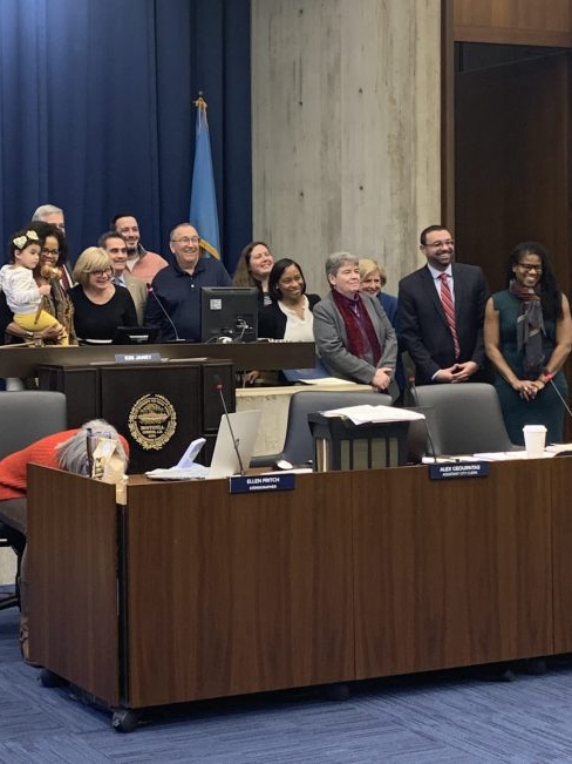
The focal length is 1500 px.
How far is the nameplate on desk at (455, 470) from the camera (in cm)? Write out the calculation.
Edges: (428, 472), (490, 469)
Actual size ≈ 19.2 cm
Size in pixels = √((490 - 428)² + (472 - 469)²) = 62 px
Distance = focal length × actual size / size in pixels = 1500 × 19.2 / 62 = 464.5 cm
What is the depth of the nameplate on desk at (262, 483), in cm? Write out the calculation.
Edges: (228, 485), (295, 480)
Actual size ≈ 19.3 cm
Size in pixels = √((295 - 228)² + (485 - 480)²) = 67 px
Distance = focal length × actual size / size in pixels = 1500 × 19.3 / 67 = 432.1 cm
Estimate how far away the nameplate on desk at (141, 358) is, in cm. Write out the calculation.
Edges: (115, 358), (162, 357)
Actual size ≈ 20.9 cm
Size in pixels = √((162 - 115)² + (358 - 357)²) = 47 px
Distance = focal length × actual size / size in pixels = 1500 × 20.9 / 47 = 667.0 cm
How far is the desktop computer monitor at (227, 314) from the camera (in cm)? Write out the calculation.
Edges: (200, 314), (259, 314)
Actual size ≈ 27.6 cm
Size in pixels = 259 - 200 = 59 px
Distance = focal length × actual size / size in pixels = 1500 × 27.6 / 59 = 701.7 cm
